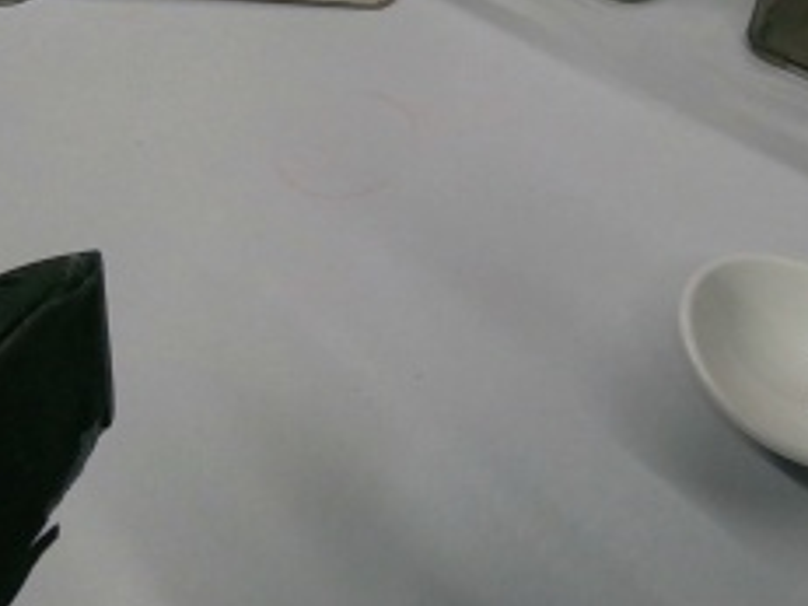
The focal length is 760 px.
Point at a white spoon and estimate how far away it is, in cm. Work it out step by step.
Pixel: (771, 355)
Endpoints: (761, 258), (779, 453)
Size in the image = √((779 − 761)² + (453 − 258)²) = 196 px
True size ≈ 3.7 cm
Depth = focal length × true size ÷ size in the image = 760 × 3.7 ÷ 196 = 14.3 cm
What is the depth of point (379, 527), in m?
0.141
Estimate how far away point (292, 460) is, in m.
0.151
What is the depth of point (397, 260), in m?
0.178
